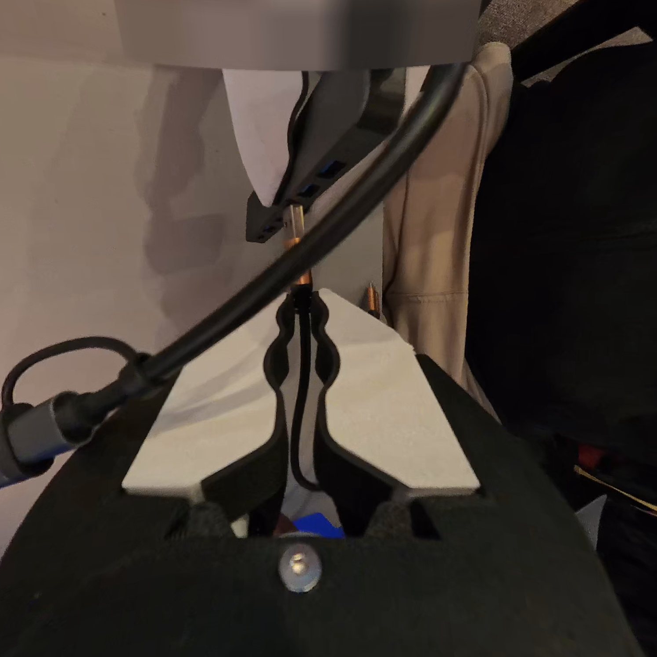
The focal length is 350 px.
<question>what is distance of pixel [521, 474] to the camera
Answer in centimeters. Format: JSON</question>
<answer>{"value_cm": 6.9}</answer>
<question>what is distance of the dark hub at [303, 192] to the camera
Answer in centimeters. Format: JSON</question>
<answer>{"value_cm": 12.2}</answer>
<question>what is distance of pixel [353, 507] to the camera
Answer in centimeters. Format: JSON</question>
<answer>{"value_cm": 7.4}</answer>
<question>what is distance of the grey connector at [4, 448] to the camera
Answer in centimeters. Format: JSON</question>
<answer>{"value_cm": 6.2}</answer>
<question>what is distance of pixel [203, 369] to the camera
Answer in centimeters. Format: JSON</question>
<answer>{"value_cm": 8.7}</answer>
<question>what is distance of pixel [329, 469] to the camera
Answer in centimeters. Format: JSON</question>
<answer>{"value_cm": 7.2}</answer>
